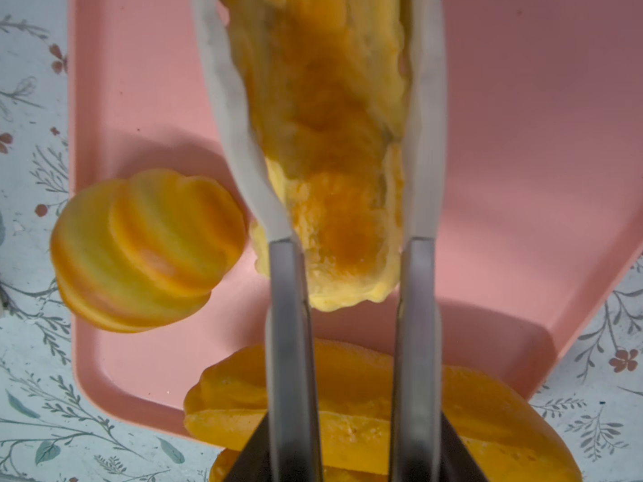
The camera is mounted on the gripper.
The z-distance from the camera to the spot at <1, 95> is 16 centimeters.
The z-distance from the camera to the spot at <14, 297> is 21 centimeters.
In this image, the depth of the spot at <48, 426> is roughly 25 centimeters.
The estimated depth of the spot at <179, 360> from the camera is 21 centimeters.
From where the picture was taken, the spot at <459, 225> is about 15 centimeters away.
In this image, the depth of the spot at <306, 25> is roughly 9 centimeters.
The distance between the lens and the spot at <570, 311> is 16 centimeters.
